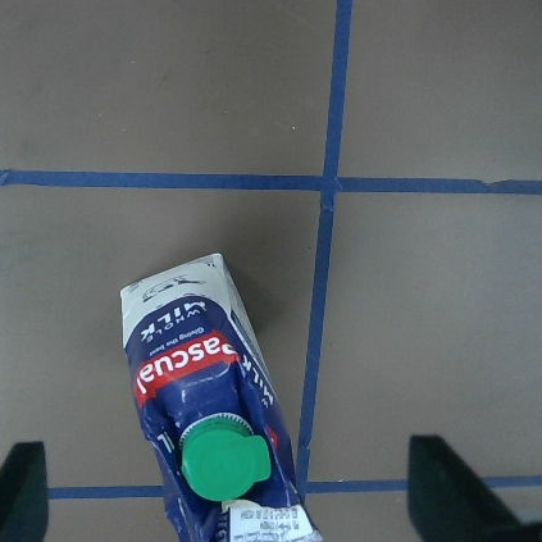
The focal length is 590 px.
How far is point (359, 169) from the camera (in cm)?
40.5
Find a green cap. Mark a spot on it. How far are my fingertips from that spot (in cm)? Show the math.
Where the fingertips would meet: at (224, 456), depth ≈ 16.0 cm
Green cap: at (218, 461), depth ≈ 23.5 cm
Forward = object depth - fingertip depth = 23.5 - 16.0 = 7.5 cm
Right of the fingertips ≈ 0.3 cm
Down from the fingertips ≈ 3.1 cm
Total distance = √(forward² + right² + down²) = √(7.5² + 0.3² + 3.1²) = 8.1 cm
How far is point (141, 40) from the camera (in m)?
0.375
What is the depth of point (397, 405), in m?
0.452
